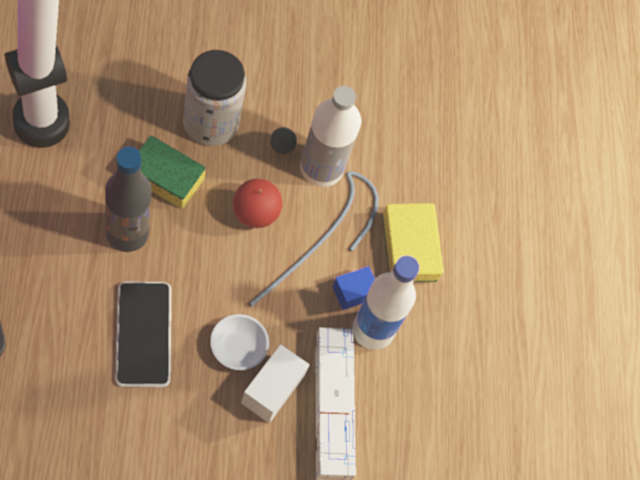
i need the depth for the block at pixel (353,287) Around 1.77m.
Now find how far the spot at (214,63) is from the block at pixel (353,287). It's about 0.36m.
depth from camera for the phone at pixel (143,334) It's about 1.73m away.
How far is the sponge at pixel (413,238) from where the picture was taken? The sponge at pixel (413,238) sits about 1.82m away.
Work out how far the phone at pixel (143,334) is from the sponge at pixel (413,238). It's about 0.40m.
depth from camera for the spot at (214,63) Around 1.76m.
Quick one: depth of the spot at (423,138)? Maybe 1.93m.
